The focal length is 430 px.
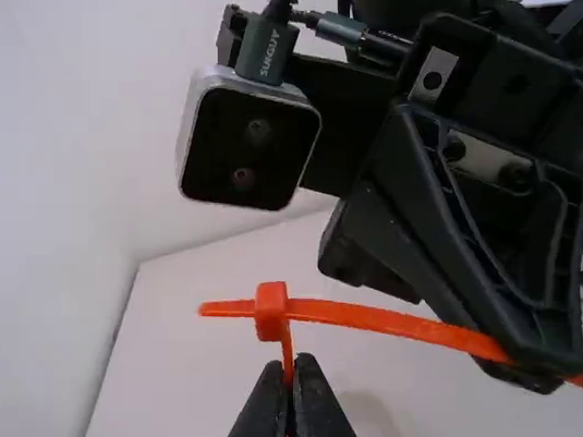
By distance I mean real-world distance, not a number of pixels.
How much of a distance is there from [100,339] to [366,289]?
0.455m

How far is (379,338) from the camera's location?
1.924 feet

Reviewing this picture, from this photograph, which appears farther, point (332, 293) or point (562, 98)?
point (332, 293)

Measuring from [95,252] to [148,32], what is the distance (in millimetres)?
416

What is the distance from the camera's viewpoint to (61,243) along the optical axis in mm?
692

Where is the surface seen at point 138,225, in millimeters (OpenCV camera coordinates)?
(-336, 15, 934)

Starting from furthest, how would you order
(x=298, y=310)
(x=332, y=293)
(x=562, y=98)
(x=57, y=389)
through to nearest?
(x=332, y=293)
(x=57, y=389)
(x=562, y=98)
(x=298, y=310)

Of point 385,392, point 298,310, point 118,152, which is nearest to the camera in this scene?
point 298,310

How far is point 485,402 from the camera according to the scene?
0.464 meters

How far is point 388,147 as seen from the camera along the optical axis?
130 millimetres

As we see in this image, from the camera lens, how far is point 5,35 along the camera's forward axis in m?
0.720

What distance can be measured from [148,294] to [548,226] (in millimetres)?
820

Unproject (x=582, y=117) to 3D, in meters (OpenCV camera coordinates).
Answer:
(0.088, -0.031, 0.128)

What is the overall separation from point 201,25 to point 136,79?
0.512ft

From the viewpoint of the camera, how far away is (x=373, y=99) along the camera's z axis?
15.5cm

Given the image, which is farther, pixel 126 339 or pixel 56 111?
pixel 56 111

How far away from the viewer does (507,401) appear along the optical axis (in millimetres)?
460

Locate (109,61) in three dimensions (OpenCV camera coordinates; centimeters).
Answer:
(-33.4, -28.8, 77.6)

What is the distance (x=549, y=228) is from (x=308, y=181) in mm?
84

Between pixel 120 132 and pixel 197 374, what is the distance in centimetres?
49.7

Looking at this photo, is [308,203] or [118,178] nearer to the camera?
[118,178]

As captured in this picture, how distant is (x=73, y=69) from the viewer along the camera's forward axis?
2.528 ft

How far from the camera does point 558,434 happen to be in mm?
417
